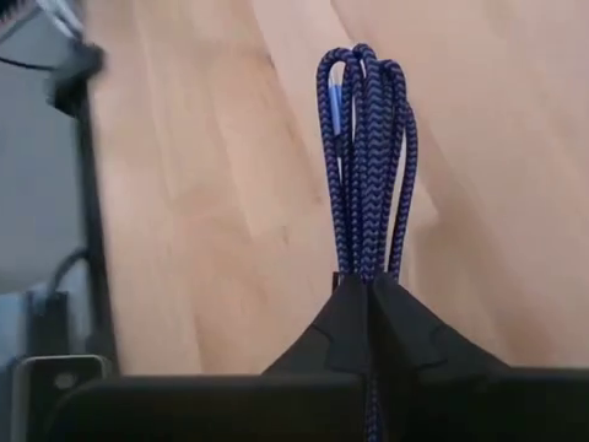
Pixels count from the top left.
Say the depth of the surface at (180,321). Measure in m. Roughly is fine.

It's about 0.22 m away.

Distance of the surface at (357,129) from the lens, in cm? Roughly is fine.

I'd estimate 11 cm.

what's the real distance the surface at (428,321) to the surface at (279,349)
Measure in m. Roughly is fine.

About 0.12 m.

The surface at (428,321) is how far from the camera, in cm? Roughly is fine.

I'd estimate 7 cm.

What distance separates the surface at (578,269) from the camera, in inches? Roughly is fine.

Around 5 in.

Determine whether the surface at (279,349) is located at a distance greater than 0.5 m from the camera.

nope

